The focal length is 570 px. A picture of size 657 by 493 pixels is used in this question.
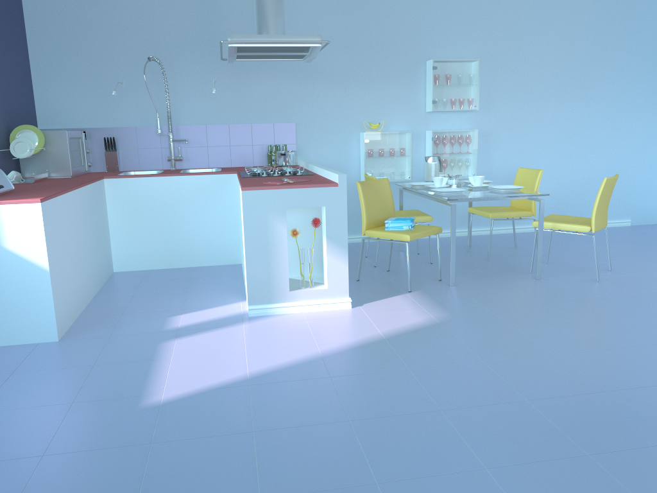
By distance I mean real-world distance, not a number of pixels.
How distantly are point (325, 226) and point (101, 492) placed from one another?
75.9 inches

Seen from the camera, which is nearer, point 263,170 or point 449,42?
point 263,170

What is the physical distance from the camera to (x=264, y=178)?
372 cm

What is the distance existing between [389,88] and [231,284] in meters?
2.40

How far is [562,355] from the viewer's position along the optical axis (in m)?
2.64

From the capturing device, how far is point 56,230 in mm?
3069

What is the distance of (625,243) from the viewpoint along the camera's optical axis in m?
5.03

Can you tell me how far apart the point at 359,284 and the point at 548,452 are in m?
2.18

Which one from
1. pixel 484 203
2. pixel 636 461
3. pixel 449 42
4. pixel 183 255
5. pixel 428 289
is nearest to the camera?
pixel 636 461

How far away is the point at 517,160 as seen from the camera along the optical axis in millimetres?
5534

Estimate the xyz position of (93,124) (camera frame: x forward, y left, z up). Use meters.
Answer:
(4.80, 1.98, 1.03)

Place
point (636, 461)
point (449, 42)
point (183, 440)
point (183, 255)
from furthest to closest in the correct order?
1. point (449, 42)
2. point (183, 255)
3. point (183, 440)
4. point (636, 461)

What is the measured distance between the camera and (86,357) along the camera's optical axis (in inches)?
109

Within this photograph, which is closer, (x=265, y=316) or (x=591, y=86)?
(x=265, y=316)

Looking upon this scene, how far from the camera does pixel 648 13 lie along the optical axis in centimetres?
548

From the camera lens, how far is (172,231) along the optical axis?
4.50m

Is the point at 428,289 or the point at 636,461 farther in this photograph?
the point at 428,289

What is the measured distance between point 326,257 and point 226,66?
2.41m

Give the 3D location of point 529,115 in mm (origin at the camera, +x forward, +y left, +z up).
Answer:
(5470, -1928, 1255)

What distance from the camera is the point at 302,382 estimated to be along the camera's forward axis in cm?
242

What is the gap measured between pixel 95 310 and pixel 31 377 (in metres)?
0.98

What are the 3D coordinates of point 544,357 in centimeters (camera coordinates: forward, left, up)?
(262, -99, -51)

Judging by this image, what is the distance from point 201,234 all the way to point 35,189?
4.57 feet
